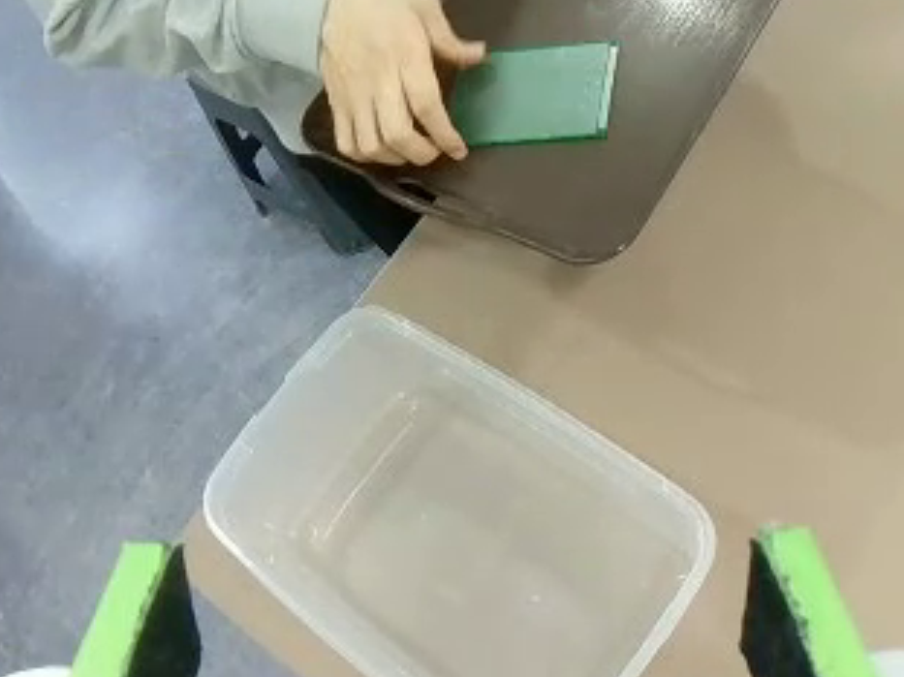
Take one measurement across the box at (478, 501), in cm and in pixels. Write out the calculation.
Physical size ≈ 21.7 cm
Endpoints: (356, 674), (548, 404)
Size in the image = sqrt((548 - 356)^2 + (674 - 404)^2) = 331 px
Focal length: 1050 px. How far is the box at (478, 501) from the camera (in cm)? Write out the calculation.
Distance = focal length * physical size / size in the image = 1050 * 21.7 / 331 = 68.8 cm
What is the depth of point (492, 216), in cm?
67.7
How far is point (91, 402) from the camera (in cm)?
205.1
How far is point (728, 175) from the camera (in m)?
0.856
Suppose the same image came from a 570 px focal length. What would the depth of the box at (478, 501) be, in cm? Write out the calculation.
Distance = focal length * physical size / size in the image = 570 * 21.7 / 331 = 37.4 cm
